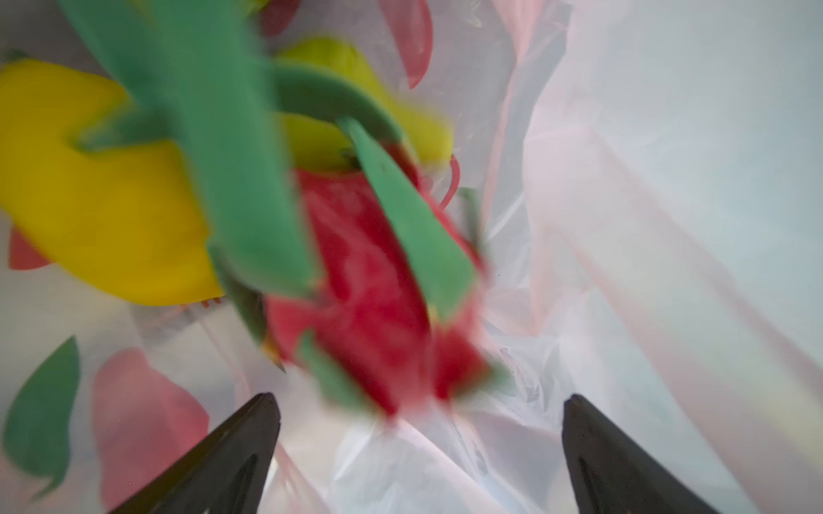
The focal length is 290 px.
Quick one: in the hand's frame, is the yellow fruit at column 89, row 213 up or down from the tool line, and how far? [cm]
5.9 cm up
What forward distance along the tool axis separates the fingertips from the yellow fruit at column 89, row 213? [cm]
1.7 cm
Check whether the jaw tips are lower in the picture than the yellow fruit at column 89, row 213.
Yep
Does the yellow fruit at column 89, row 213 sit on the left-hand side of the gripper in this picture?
Yep
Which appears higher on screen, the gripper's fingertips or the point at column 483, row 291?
The point at column 483, row 291
